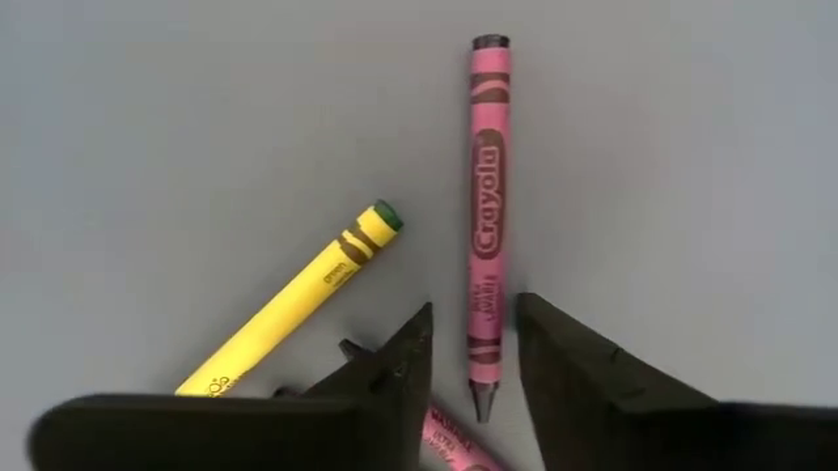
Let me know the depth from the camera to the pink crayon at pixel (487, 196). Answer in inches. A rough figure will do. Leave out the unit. 4
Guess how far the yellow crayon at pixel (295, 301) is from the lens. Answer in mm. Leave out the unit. 97
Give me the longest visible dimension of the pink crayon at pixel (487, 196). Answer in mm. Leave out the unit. 94
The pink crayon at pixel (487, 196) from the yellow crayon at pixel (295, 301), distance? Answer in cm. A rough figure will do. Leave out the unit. 5
